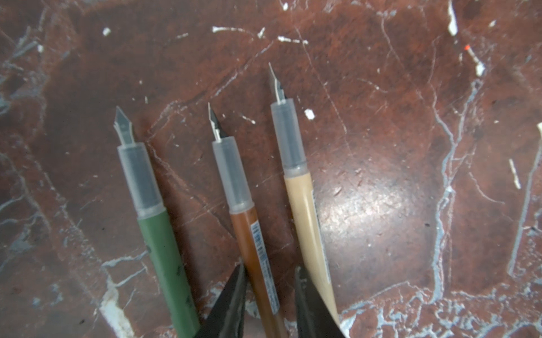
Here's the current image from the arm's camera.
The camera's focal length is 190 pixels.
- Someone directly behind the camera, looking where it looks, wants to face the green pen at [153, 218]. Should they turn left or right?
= left
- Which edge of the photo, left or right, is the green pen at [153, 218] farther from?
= right
